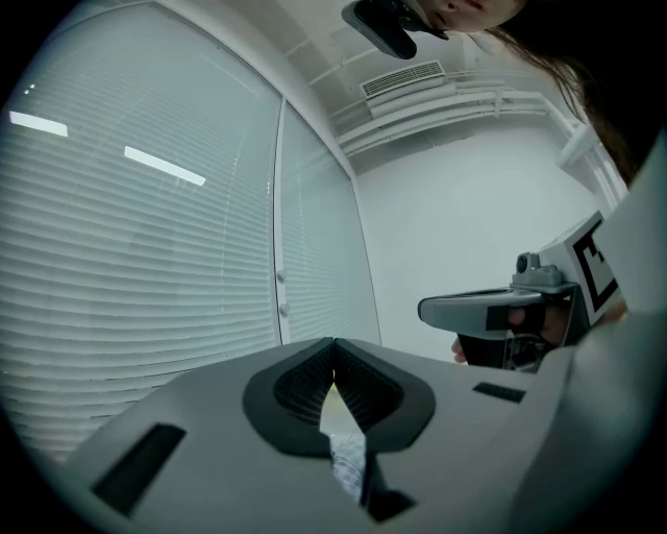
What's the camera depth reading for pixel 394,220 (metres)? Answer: Pixel 394,220 is at a depth of 1.431 meters.
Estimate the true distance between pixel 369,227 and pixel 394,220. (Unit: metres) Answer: Measured in 3D, the distance from pixel 369,227 to pixel 394,220 is 0.255 meters.
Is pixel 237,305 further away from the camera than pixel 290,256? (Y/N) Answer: N
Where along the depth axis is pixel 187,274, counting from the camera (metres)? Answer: The camera is separated from pixel 187,274 by 0.257 meters.
